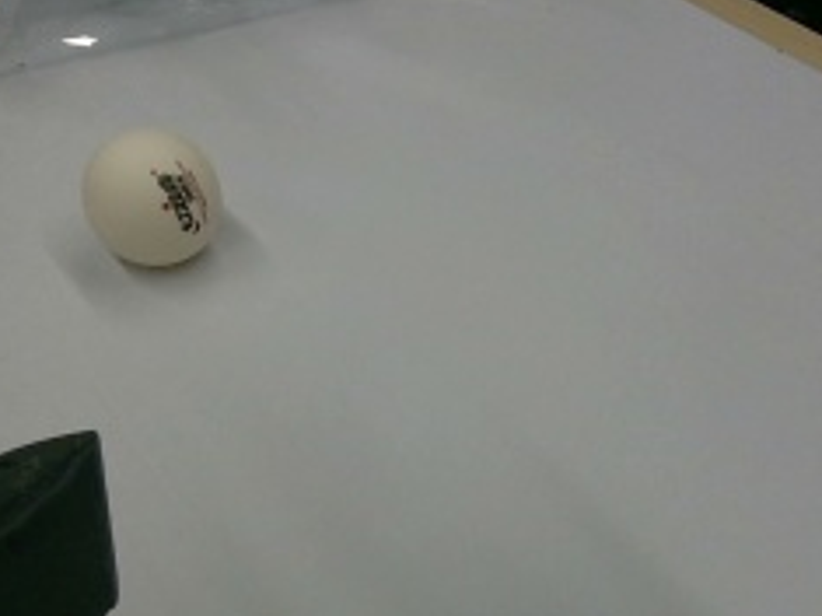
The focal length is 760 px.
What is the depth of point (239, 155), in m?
0.278
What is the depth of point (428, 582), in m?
0.180
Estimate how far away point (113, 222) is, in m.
0.214
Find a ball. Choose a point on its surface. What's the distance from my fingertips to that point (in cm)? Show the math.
Where the fingertips would meet: at (474, 470), depth ≈ 11.2 cm
Ball: at (152, 197), depth ≈ 21.0 cm
Forward = object depth - fingertip depth = 21.0 - 11.2 = 9.8 cm
Right of the fingertips ≈ -8.1 cm
Down from the fingertips ≈ -6.8 cm
Distance = √(forward² + right² + down²) = √(9.8² + (-8.1)² + (-6.8)²) = 14.4 cm
